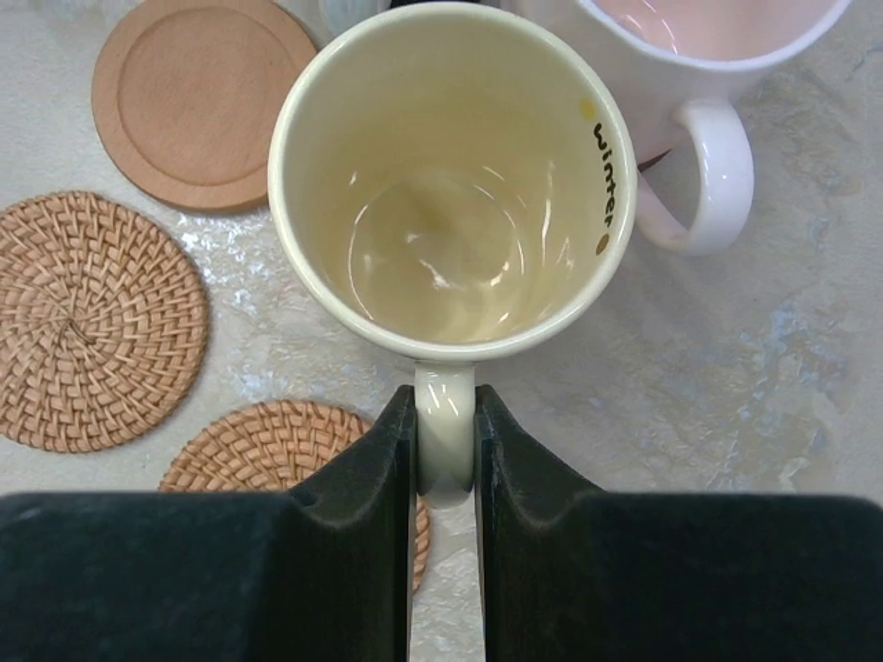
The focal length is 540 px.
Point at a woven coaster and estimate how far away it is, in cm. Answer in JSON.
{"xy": [102, 299], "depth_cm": 20.5}
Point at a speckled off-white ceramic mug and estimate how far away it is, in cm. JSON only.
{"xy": [451, 159], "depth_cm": 16.6}
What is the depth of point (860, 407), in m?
0.234
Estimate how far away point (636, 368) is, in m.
0.226
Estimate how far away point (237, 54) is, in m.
0.211
